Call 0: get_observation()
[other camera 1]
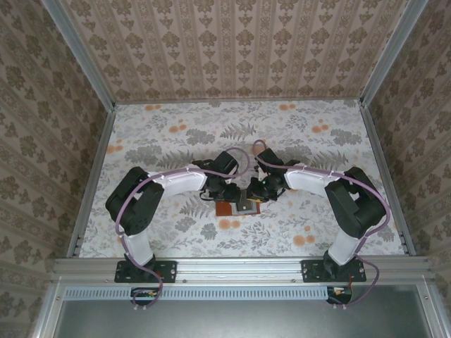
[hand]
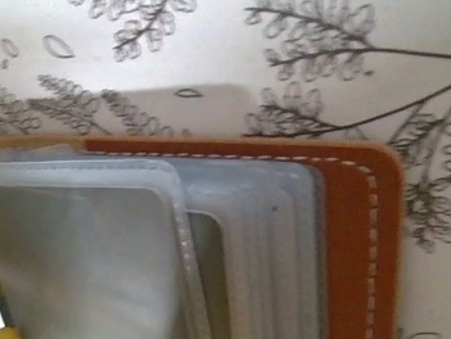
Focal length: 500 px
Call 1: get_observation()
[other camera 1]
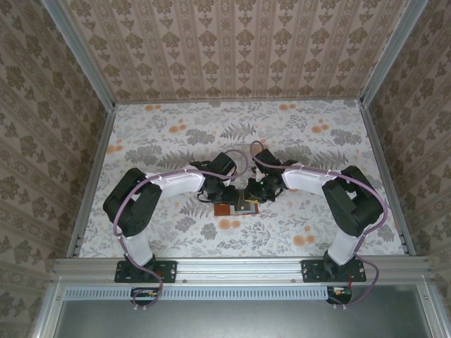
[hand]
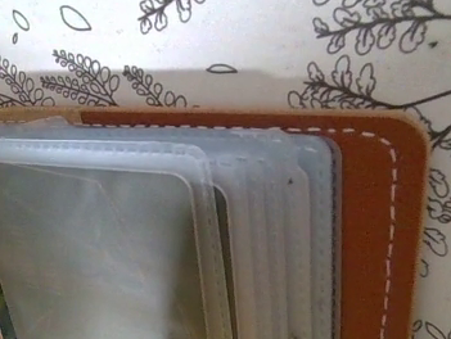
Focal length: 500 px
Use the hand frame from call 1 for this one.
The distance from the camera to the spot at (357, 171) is 0.074 metres.
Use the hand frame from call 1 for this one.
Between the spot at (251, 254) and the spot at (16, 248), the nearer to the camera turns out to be the spot at (251, 254).
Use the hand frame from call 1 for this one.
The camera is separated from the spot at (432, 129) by 0.071 metres.
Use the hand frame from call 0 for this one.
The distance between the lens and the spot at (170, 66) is 0.089 metres.
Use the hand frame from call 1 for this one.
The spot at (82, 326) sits 0.108 metres from the camera.
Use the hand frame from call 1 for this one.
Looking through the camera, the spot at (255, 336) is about 0.088 metres away.
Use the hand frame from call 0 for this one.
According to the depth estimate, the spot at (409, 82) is 0.074 metres from the camera.
